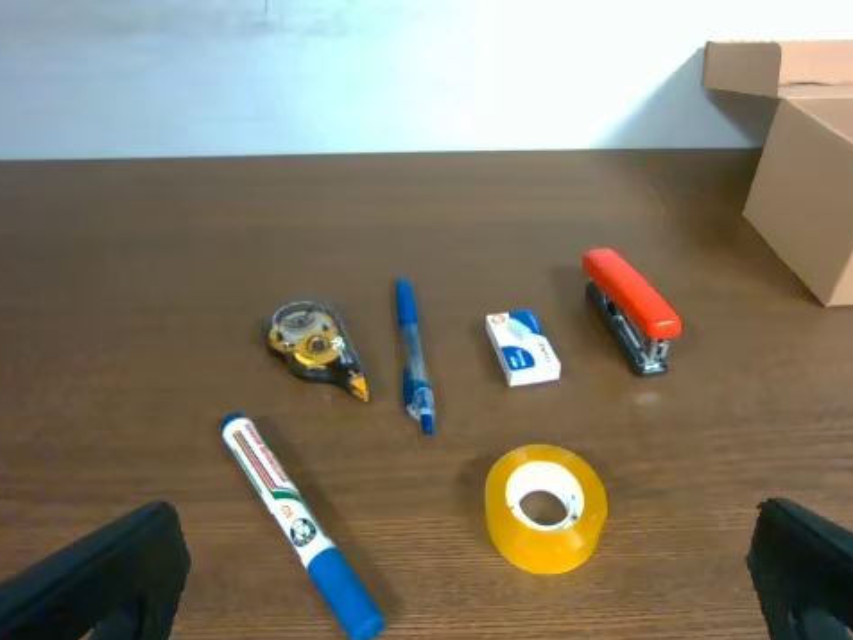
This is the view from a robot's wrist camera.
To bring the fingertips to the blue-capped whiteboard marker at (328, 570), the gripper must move 60 mm left, 123 mm down and 98 mm forward.
